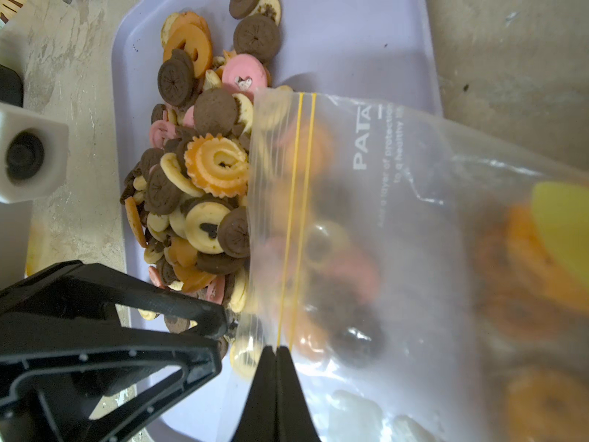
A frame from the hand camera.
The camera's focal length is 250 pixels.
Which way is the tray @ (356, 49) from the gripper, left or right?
From what I can see, right.
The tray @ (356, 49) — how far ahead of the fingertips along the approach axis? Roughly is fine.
Estimated 0.11 m.
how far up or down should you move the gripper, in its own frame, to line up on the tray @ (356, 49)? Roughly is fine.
Just 0.11 m up.
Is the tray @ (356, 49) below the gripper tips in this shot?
No.
